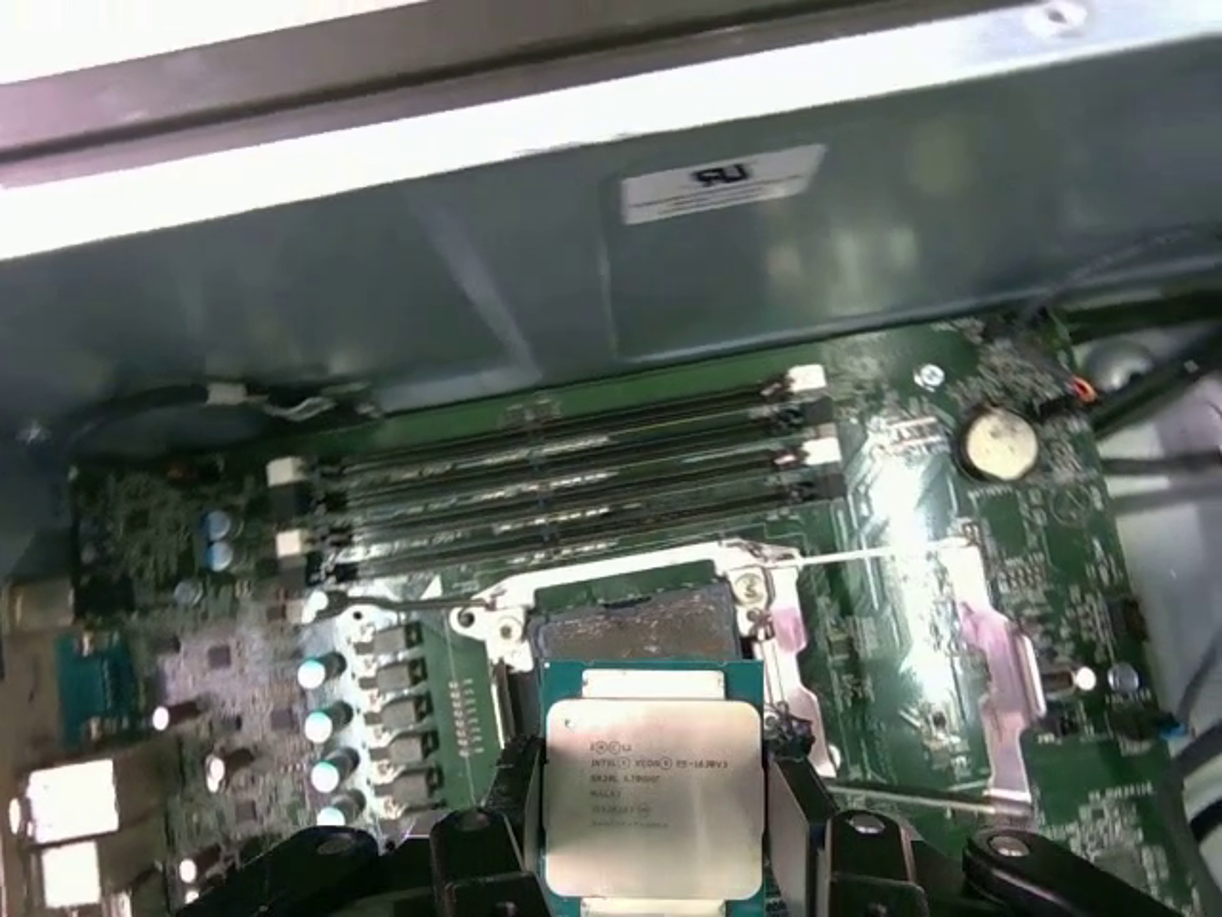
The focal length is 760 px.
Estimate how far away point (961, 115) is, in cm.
10.6
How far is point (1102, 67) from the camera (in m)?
0.08
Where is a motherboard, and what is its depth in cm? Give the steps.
Pixel: (329, 612)
Endpoints: (75, 608), (1141, 616)
Size in the image = sqrt((1141 - 75)^2 + (616 - 608)^2) = 1066 px
Actual size ≈ 29.7 cm
Distance from the camera = focal length * actual size / size in the image = 760 * 29.7 / 1066 = 21.2 cm
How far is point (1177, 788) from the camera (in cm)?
19.6
